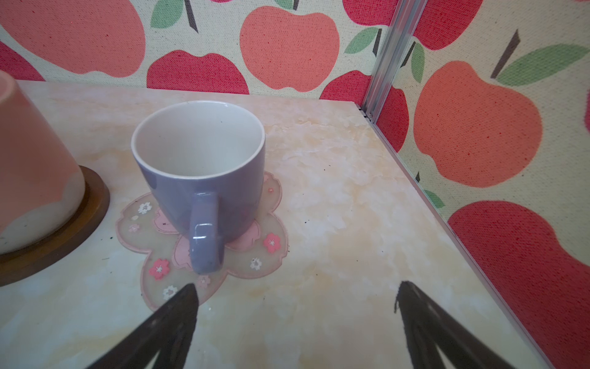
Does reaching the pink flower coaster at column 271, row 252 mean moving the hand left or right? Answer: Measured against the claw, the pink flower coaster at column 271, row 252 lies left.
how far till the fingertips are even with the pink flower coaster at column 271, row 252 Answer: Measured along the approach axis, the fingertips are short of the pink flower coaster at column 271, row 252 by 7.9 centimeters.
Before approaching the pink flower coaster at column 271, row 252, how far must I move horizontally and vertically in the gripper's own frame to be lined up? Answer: Aligning the claw with the pink flower coaster at column 271, row 252 in gripper coordinates takes 2.4 centimeters to the left and 5.3 centimeters down.
